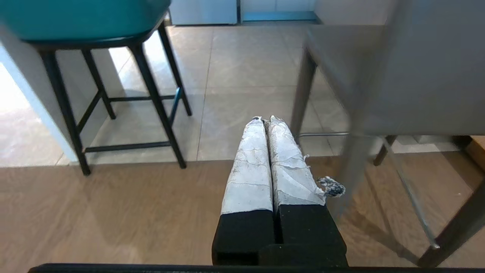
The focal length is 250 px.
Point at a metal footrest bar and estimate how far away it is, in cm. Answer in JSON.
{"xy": [164, 143], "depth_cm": 93.5}
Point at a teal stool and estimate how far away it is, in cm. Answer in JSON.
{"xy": [59, 25], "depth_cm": 60.2}
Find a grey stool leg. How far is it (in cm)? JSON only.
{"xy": [308, 65], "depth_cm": 70.3}
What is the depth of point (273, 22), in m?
2.311
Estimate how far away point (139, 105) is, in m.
1.331
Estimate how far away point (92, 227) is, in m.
0.829
